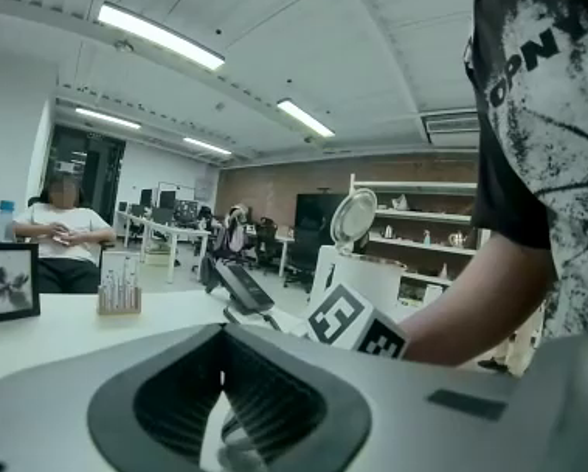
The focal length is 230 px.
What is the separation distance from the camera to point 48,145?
281.9cm

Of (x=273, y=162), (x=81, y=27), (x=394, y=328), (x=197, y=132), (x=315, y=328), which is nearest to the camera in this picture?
(x=394, y=328)

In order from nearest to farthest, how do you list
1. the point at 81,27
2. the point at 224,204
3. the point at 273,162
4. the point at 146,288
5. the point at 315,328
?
the point at 315,328
the point at 81,27
the point at 146,288
the point at 273,162
the point at 224,204

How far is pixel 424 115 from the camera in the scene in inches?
118.81

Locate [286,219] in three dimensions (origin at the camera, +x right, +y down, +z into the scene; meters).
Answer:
(-0.157, -0.345, 5.069)

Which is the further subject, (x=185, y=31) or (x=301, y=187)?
(x=301, y=187)

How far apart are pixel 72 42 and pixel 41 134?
1.504 metres

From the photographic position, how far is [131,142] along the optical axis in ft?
13.623

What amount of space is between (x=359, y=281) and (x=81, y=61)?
3941 millimetres

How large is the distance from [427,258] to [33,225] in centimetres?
456.8

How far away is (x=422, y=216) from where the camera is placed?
3457 millimetres

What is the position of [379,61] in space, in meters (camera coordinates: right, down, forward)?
(1.048, -1.848, 2.241)

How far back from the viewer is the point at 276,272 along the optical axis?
4.988 m

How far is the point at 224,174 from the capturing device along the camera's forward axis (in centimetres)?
590.9

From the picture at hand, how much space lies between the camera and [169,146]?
456.8 centimetres

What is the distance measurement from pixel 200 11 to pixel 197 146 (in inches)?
139.09

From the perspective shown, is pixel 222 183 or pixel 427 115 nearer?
pixel 427 115

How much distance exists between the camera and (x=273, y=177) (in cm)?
525.7

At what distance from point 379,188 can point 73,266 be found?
163.12 inches

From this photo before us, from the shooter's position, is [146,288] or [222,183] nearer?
[146,288]

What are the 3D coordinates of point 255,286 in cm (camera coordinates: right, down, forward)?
(-11.8, 16.1, 73.5)

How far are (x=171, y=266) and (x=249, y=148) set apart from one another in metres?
3.452

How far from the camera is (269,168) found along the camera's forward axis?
5.326 meters
